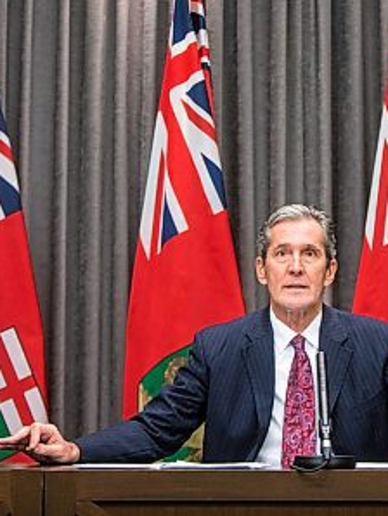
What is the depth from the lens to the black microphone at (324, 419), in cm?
238.7
